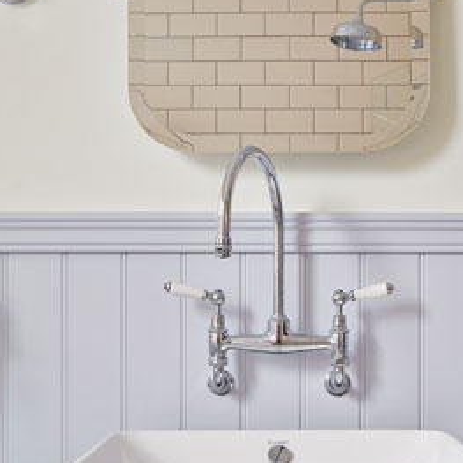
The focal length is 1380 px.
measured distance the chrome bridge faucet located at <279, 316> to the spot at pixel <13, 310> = 44 centimetres
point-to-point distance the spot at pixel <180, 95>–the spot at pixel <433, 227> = 46 centimetres
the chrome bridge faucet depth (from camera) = 218 centimetres
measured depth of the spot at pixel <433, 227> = 225 centimetres
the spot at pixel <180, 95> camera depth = 224 centimetres
